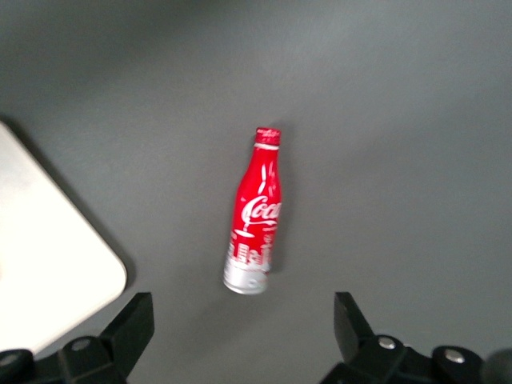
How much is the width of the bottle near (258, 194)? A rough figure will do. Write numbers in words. Forty-eight millimetres.
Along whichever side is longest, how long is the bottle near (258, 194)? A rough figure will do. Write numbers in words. One hundred eighty-five millimetres.
